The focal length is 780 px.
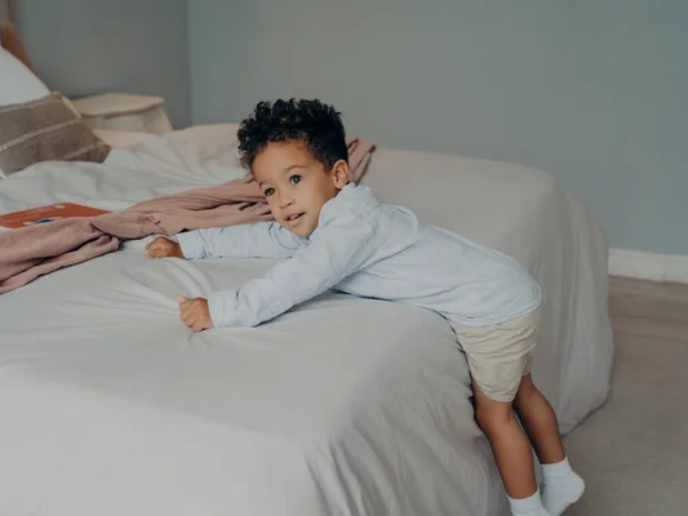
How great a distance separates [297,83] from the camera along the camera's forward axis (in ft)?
12.5

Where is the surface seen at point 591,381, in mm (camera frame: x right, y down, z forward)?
(688, 342, 2175)

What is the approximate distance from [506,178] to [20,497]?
4.95 ft

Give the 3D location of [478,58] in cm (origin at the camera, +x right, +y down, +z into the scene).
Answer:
(58, -86, 339)

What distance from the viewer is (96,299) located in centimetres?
136

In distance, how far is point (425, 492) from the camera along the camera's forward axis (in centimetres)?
116

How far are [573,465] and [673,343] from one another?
0.91 m

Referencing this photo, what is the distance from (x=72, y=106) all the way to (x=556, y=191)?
1.74 metres

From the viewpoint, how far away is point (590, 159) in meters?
3.29

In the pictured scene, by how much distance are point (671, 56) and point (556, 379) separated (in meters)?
1.69

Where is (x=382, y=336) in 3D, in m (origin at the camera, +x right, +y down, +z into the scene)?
(0.06, 0.12, 1.23)

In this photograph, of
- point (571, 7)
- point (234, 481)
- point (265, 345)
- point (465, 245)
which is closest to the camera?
point (234, 481)

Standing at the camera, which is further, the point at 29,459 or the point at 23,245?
the point at 23,245

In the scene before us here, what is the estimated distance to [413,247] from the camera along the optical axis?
1.37 m

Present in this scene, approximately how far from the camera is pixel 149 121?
3253 mm

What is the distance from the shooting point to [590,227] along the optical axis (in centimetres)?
220

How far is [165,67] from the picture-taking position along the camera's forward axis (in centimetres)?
385

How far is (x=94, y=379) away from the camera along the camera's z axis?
107 cm

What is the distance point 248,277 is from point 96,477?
1.92 ft

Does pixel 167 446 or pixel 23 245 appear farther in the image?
pixel 23 245

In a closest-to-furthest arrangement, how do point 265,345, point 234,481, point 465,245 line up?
1. point 234,481
2. point 265,345
3. point 465,245

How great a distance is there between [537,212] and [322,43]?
2.05m

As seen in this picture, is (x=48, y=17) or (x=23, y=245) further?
(x=48, y=17)
